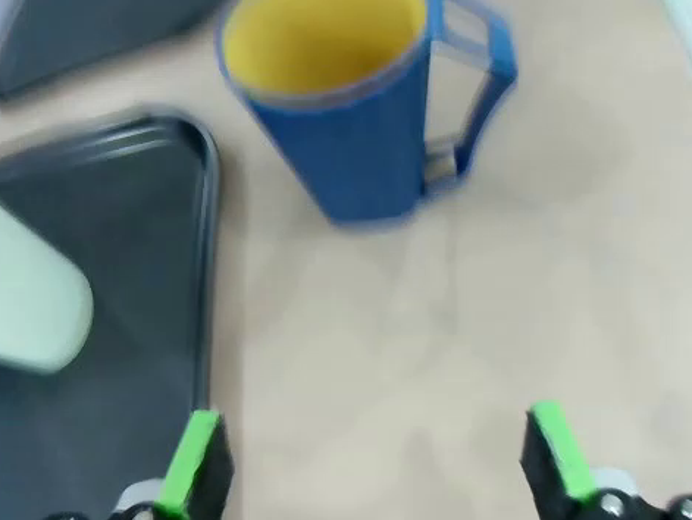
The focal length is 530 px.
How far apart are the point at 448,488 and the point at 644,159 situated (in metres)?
0.201

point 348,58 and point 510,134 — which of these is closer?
point 348,58

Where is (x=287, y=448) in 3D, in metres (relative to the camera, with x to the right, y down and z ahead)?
(-0.029, 0.090, 0.243)

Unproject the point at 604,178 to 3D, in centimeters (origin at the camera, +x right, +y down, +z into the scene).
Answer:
(13.7, -4.4, 25.8)

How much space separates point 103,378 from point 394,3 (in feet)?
0.790

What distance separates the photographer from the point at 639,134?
262mm

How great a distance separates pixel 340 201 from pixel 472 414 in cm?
11.5

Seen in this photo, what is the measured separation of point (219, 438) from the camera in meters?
0.135

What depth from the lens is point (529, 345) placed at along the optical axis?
9.33 inches

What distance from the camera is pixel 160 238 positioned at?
296mm

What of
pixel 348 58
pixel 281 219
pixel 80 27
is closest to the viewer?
pixel 348 58

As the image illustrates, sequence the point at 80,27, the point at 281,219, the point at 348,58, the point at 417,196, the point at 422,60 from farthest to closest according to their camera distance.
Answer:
1. the point at 80,27
2. the point at 281,219
3. the point at 417,196
4. the point at 348,58
5. the point at 422,60

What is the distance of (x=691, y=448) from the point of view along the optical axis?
0.659 feet

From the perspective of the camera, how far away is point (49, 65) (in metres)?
0.386

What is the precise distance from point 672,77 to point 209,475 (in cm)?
32.3

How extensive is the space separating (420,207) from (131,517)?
0.211 m

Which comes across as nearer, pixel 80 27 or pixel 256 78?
pixel 256 78

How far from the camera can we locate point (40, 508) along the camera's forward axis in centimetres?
25.2

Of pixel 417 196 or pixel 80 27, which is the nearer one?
pixel 417 196

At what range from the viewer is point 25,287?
0.233 metres

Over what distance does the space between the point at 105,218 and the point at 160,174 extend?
0.149ft

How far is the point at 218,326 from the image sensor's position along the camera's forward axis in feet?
0.895

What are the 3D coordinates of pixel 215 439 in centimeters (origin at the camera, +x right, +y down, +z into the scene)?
(-3.5, 4.7, 13.2)
